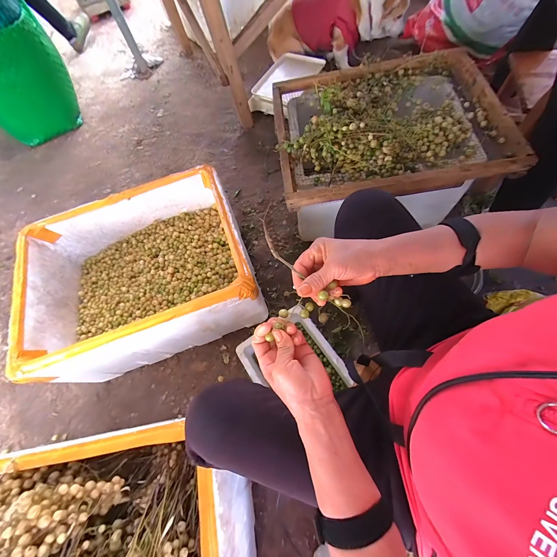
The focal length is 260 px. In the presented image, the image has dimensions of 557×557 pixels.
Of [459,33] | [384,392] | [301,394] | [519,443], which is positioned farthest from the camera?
[459,33]

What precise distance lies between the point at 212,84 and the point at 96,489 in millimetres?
1669

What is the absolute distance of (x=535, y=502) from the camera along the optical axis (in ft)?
0.495

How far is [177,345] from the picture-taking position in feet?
2.486

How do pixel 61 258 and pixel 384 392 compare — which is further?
pixel 61 258

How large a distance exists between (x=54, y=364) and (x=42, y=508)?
0.880 ft

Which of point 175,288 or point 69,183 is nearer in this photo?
point 175,288

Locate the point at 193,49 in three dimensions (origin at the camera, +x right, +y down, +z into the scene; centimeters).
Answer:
(-47.3, -127.9, 142.8)

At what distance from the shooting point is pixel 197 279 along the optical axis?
69.8 cm

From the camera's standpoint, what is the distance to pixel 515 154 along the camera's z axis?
2.008 ft

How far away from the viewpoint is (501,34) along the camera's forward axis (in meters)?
0.983

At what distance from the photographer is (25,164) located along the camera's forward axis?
1.210 m

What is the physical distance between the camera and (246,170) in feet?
3.634

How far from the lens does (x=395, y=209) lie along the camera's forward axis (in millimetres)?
488

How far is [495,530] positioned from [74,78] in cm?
229.7

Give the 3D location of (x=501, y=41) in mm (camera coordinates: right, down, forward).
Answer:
(894, -951, 1025)

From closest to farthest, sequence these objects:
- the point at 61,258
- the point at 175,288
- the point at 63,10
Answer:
the point at 175,288 < the point at 61,258 < the point at 63,10

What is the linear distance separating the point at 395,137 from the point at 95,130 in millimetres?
1429

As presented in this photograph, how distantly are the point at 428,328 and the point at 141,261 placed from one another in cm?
77.0

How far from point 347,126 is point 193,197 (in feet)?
1.622

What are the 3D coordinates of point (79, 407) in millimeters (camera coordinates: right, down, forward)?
(-609, 393, 782)

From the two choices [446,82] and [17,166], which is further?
[17,166]

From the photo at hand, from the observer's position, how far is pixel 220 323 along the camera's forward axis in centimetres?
72.4
